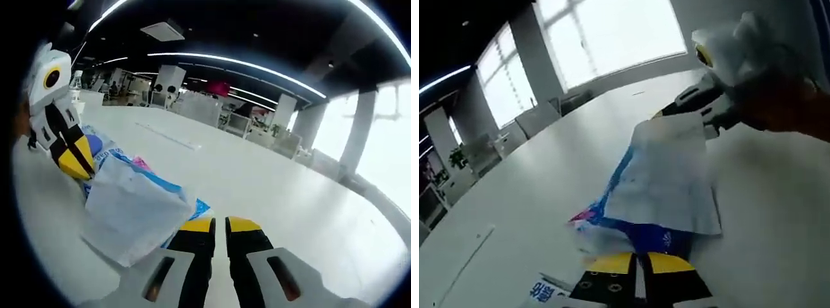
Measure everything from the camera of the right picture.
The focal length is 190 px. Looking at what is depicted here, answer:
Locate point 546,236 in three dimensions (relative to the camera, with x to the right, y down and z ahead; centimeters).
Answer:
(-10.8, 10.8, 22.2)

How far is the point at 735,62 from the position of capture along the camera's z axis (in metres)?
0.133

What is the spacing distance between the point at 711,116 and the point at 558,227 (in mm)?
234

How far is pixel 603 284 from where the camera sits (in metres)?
0.072

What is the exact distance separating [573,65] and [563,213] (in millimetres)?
2649

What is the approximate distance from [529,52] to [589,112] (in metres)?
2.590

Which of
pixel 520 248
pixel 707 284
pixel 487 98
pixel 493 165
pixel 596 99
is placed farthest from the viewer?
pixel 487 98

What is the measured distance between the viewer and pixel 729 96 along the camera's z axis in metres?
0.168

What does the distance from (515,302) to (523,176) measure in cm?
38.6

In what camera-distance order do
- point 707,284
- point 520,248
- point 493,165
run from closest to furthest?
point 707,284 → point 520,248 → point 493,165

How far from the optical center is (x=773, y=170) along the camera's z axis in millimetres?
172

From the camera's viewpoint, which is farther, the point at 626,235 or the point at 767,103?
the point at 767,103

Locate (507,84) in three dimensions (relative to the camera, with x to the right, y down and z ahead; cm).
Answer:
(-247.2, -145.9, 322.4)

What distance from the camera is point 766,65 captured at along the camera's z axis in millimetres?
114

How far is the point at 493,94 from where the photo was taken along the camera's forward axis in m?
3.591

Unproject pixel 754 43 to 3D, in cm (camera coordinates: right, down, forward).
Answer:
(10.4, -9.6, 11.1)

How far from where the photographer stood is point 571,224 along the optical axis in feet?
0.752

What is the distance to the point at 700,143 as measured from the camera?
17.5cm

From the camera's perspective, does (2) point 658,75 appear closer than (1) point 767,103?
No

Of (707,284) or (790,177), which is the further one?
(790,177)

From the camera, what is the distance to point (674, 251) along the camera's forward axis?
124mm

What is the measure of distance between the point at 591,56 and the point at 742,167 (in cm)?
251.1

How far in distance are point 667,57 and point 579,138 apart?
1.706 meters
